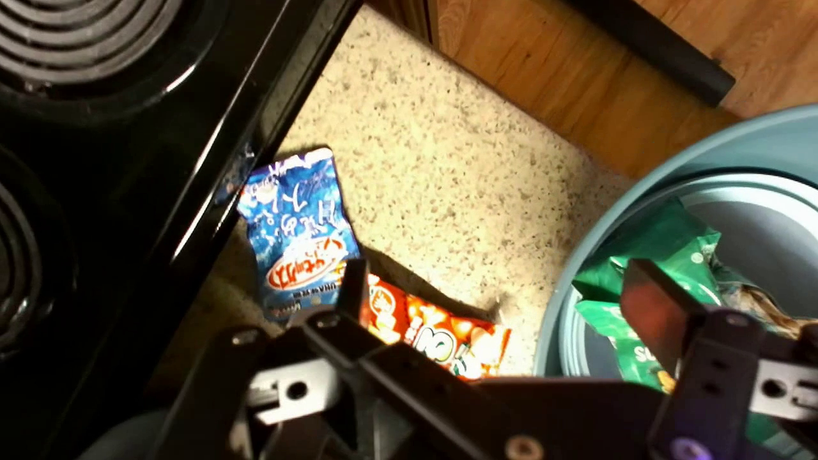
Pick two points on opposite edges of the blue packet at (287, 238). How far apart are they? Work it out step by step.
True size: about 7.7 cm
Edges: (253, 248), (348, 221)
Size in the image = sqrt((348 - 253)^2 + (248 - 221)^2) = 99 px
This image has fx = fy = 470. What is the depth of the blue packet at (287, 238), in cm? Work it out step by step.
Distance = focal length * true size / size in the image = 470 * 7.7 / 99 = 36.6 cm
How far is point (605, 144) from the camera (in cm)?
114.3
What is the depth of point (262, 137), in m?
0.327
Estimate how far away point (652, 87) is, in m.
1.117
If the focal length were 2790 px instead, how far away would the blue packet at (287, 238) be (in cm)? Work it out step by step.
Distance = focal length * true size / size in the image = 2790 * 7.7 / 99 = 217.0 cm
